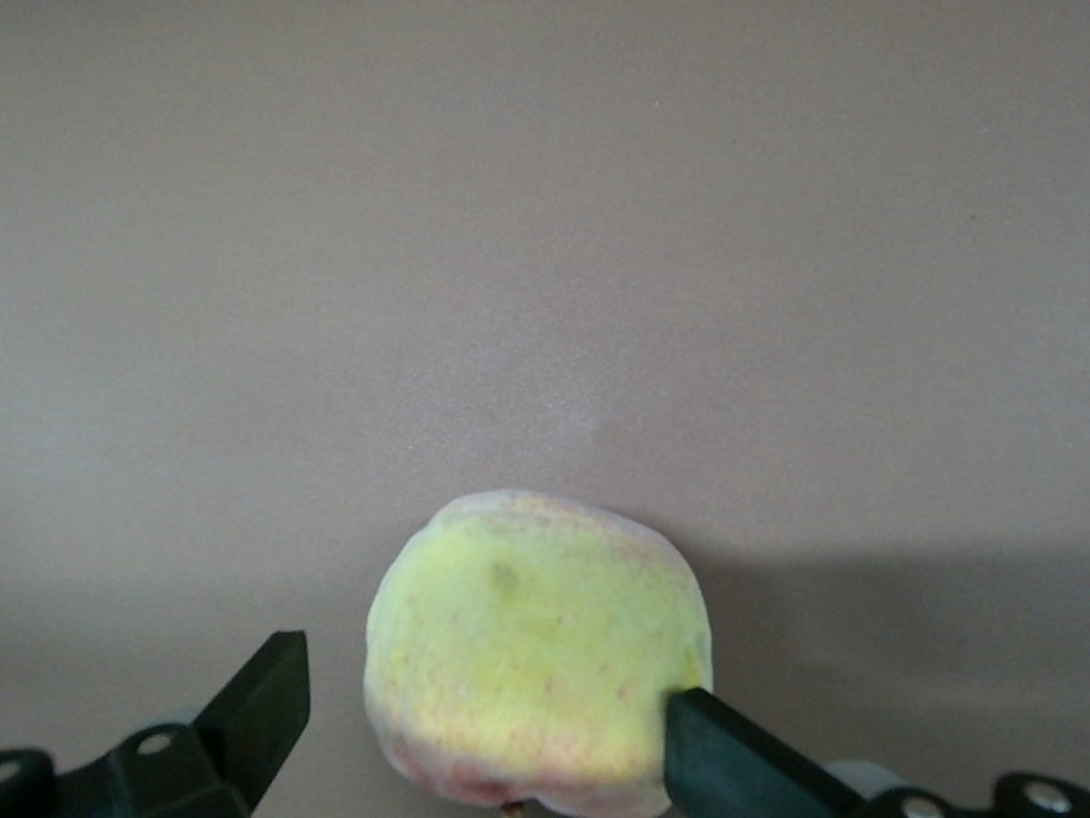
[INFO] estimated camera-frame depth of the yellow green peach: 0.121 m
